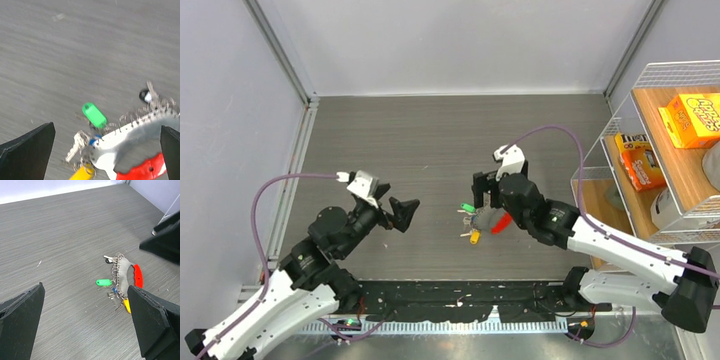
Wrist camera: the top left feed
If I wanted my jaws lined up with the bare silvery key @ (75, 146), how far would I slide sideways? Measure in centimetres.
Left 5.2 cm.
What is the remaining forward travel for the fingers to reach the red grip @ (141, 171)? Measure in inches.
1.1 in.
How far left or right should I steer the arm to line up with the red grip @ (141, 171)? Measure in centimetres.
Right 4.9 cm.
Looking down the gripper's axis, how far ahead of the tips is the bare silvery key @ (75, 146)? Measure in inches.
2.6 in.
